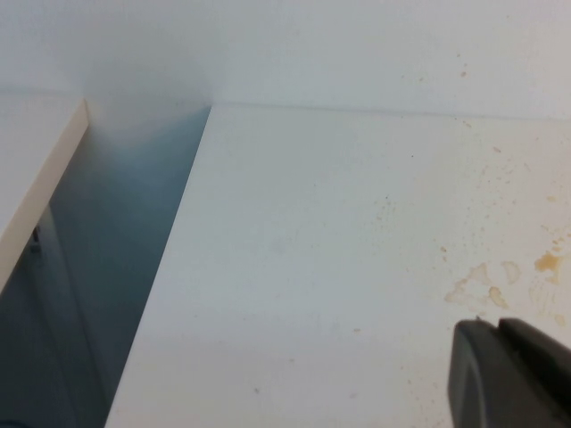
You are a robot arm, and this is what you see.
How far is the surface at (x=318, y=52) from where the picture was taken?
Estimated at 566 millimetres.

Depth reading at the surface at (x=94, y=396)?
I'd say 944 millimetres.

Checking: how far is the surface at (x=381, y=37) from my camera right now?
The depth is 554 millimetres.

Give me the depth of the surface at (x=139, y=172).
The camera is 677 millimetres from the surface at (x=139, y=172).

